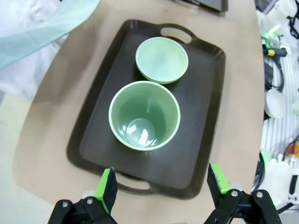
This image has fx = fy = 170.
Any idea how far the spot at pixel x=83, y=135 is from the green cup @ x=144, y=116? No need to be exact.

~0.14 m

Any idea how far the spot at pixel x=282, y=43 is from the spot at pixel x=188, y=105? No need to be exact.

~0.77 m

Any idea how far the spot at pixel x=18, y=172 is from the spot at pixel x=160, y=209? No need to be exact.

~0.35 m

